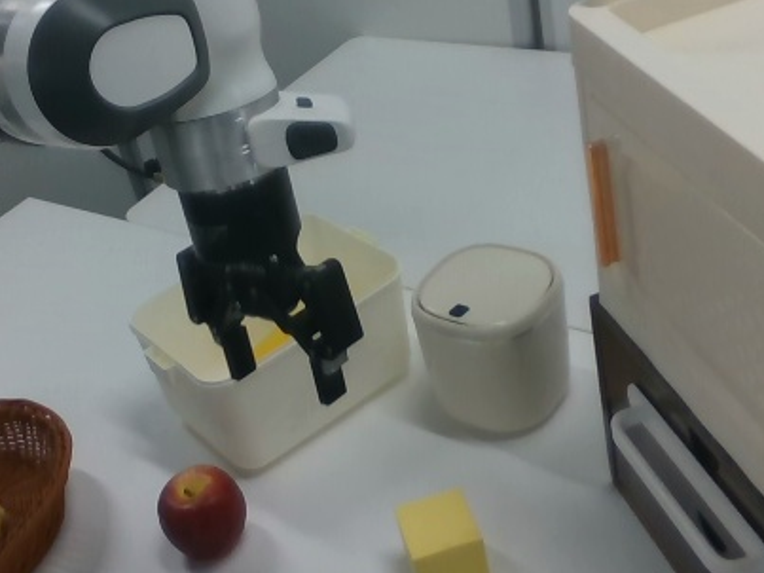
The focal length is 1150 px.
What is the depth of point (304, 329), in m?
0.763
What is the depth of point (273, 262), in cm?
75.4
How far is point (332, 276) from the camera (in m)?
0.742
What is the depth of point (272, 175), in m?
0.755
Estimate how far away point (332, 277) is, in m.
0.742
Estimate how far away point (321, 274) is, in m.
0.736
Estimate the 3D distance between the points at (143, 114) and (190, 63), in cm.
4.1
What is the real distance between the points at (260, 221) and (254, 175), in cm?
2.9
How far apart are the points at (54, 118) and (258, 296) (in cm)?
20.2
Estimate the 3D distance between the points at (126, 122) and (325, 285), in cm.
17.5
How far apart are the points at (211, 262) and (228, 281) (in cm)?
3.4
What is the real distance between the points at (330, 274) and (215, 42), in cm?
16.5
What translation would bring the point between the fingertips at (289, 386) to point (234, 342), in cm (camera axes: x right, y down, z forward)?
-4.0, -3.0, 1.7
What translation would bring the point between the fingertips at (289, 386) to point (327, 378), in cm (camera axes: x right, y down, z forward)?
2.7, -1.1, -4.7
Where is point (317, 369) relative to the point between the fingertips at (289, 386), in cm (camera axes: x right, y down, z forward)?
2.0, -1.7, -5.2
